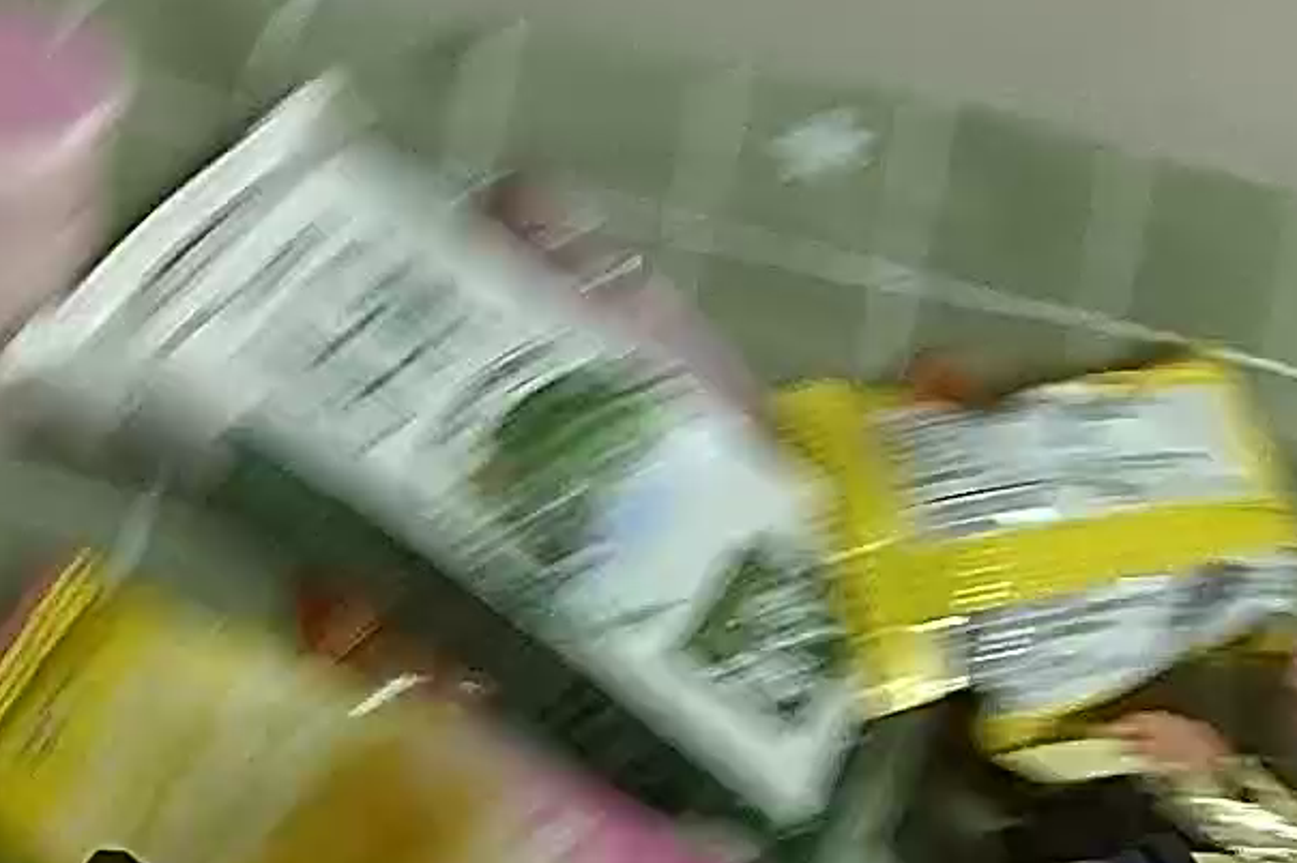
Q1. With x increasing rightward, is the step dx from the image centre to the yellow packet at (1046, 507) positive?
A1. yes

Q2. Suppose a sheet of paper hides the photo's right half. Would most of the yellow packet at (1046, 507) be hidden?
A2. yes

